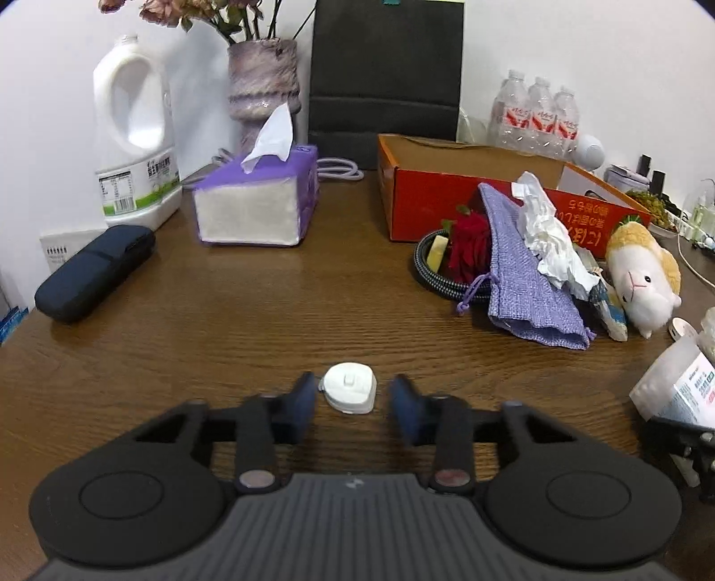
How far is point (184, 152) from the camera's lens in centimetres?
63.5

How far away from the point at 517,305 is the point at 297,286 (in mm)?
157

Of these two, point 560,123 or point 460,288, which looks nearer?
point 460,288

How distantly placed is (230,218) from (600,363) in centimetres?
32.2

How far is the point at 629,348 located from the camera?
19.5cm

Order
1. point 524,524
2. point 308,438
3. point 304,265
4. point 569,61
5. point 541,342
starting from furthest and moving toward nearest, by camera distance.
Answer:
point 569,61 > point 304,265 > point 541,342 > point 308,438 > point 524,524

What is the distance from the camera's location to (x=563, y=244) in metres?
0.213

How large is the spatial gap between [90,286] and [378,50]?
525 millimetres

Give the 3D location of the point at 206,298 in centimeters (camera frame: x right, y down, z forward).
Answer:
(-11.3, -0.1, 23.6)

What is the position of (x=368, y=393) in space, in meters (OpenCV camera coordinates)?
(0.006, 0.046, 0.159)

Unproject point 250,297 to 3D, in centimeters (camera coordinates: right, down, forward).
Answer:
(-7.7, -0.1, 23.7)

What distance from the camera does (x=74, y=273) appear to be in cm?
21.2

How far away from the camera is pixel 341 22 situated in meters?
0.406

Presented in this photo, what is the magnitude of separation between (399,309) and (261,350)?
9.7cm

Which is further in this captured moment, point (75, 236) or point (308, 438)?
point (75, 236)

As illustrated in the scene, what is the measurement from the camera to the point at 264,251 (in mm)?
293

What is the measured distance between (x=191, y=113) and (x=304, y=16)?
12.55 inches

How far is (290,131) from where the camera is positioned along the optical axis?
0.299 metres

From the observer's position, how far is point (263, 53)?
0.426 m

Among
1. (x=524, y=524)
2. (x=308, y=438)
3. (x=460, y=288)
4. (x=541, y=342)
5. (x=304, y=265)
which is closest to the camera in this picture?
(x=524, y=524)

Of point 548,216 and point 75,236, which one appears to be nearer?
point 548,216

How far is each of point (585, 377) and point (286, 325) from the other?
0.657 feet

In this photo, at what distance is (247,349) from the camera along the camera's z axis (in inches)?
7.67
